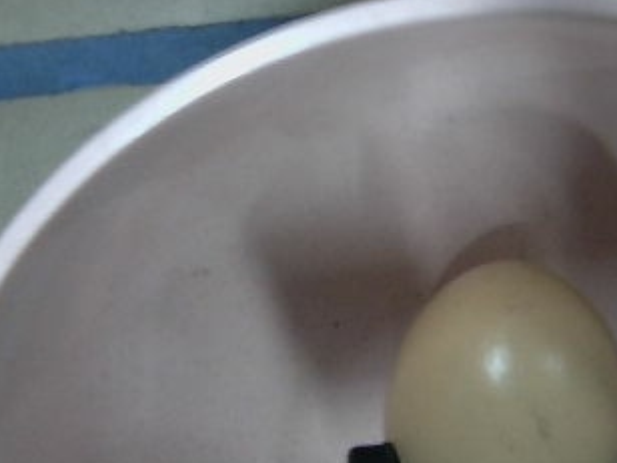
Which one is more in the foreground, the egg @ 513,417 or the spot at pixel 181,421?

egg @ 513,417

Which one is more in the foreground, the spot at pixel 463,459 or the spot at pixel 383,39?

spot at pixel 383,39

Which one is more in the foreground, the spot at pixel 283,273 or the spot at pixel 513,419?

spot at pixel 513,419

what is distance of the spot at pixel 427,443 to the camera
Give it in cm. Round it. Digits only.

15

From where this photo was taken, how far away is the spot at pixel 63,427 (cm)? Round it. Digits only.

14

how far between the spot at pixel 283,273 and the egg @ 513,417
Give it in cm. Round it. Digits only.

5

